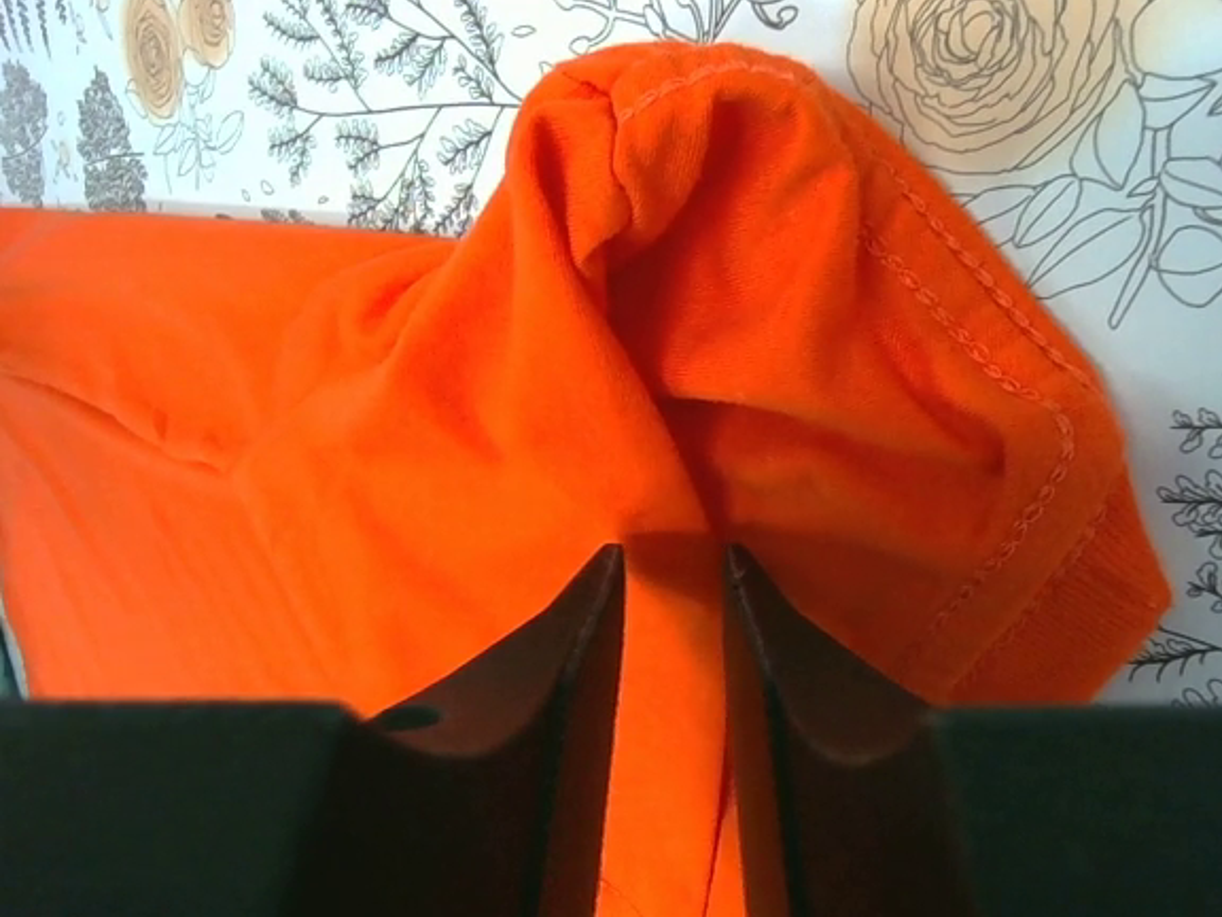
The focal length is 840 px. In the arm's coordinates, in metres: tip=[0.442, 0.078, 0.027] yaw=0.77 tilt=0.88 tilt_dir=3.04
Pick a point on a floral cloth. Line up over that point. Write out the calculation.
Floral cloth: pixel (1125, 100)
Spot straight below the gripper: (681, 557)
Gap right in the image ≈ 0.063 m
Gap up in the image ≈ 0.072 m
Image right, in the arm's axes = (cos(yaw), sin(yaw)) = (cos(0.77), sin(0.77)) = (0.718, 0.696)
Image up, in the arm's axes = (-sin(yaw), cos(yaw)) = (-0.696, 0.718)
Move = gap right * image right + gap up * image up = 0.063 * (0.718, 0.696) + 0.072 * (-0.696, 0.718) = (-0.005, 0.096) m
New position = tip + move = (0.442, 0.078) + (-0.005, 0.096) = (0.437, 0.174) m
Length of the move = sqrt((-0.005)^2 + 0.096^2) = 0.096 m
Lined up already (within 0.02 m)? 0.096 >= 0.02, so no
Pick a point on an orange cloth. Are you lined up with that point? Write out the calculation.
Orange cloth: pixel (308, 461)
Spot straight below the gripper: (681, 557)
Gap right in the image ≈ -0.124 m
Gap up in the image ≈ -0.001 m
Image right, in the arm's axes = (cos(yaw), sin(yaw)) = (cos(0.77), sin(0.77)) = (0.718, 0.696)
Image up, in the arm's axes = (-sin(yaw), cos(yaw)) = (-0.696, 0.718)
Move = gap right * image right + gap up * image up = -0.124 * (0.718, 0.696) + (-0.001) * (-0.696, 0.718) = (-0.088, -0.087) m
New position = tip + move = (0.442, 0.078) + (-0.088, -0.087) = (0.354, -0.009) m
Length of the move = sqrt((-0.088)^2 + (-0.087)^2) = 0.124 m
Lined up (within 0.02 m)? 0.124 >= 0.02, so no
